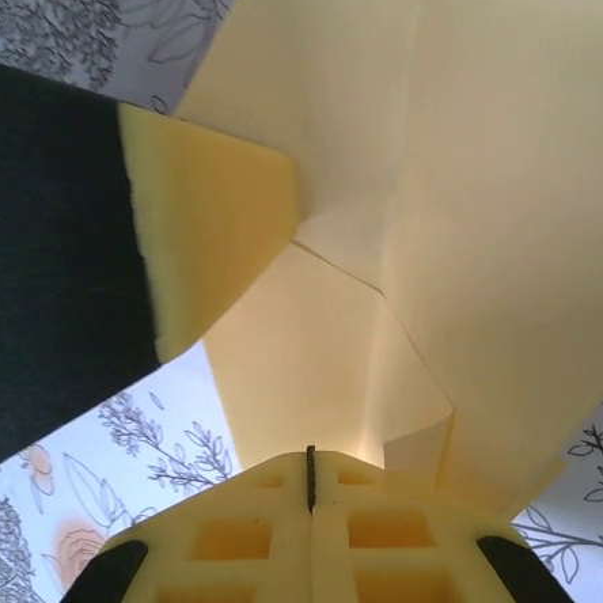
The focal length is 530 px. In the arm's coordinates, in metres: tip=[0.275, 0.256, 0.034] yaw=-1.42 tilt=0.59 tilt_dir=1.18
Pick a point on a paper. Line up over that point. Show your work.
Paper: pixel (497, 120)
Going straight down, the gripper lands at: (358, 434)
Offset right in the image ≈ 0.026 m
Offset up in the image ≈ 0.061 m
Image right, in the arm's axes = (cos(yaw), sin(yaw)) = (cos(-1.42), sin(-1.42)) = (0.150, -0.989)
Image up, in the arm's axes = (-sin(yaw), cos(yaw)) = (0.989, 0.150)
Move = offset right × image right + offset up × image up = 0.026 × (0.150, -0.989) + 0.061 × (0.989, 0.150) = (0.064, -0.017) m
Goal = tip + move = (0.275, 0.256) + (0.064, -0.017) = (0.339, 0.239) m
Length of the move = √(0.064² + (-0.017)²) = 0.066 m
Lined up to begin with (within 0.02 m)? 0.066 ≥ 0.02, so no
